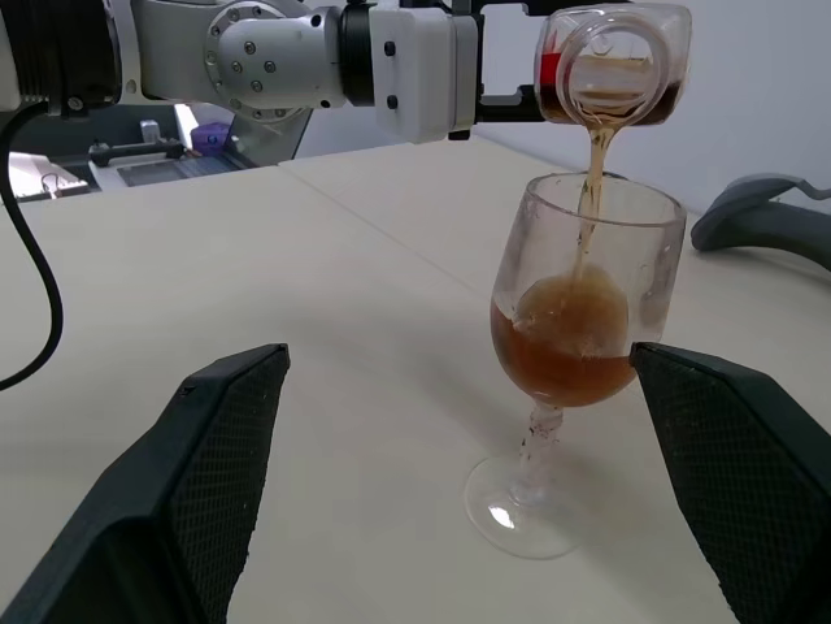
Turn the image upside down: which of the drink seen at (561, 345) or the thin stem seen at (529, 488) would now appear lower?
=> The drink.
With a depth crop keeping only points closer than some threshold, which of the thin stem seen at (529, 488) or the drink seen at (561, 345) could be kept while the other is removed?
=> The drink.
